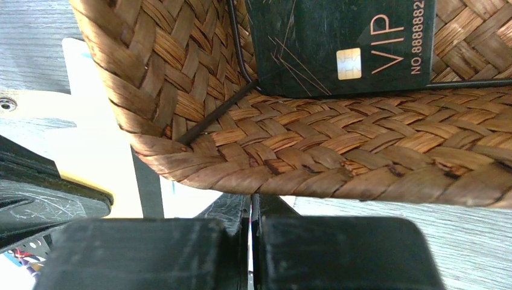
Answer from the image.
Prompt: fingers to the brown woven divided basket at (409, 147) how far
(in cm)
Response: 9.8

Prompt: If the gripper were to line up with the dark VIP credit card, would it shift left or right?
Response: right

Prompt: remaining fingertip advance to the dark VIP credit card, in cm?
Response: 0.7

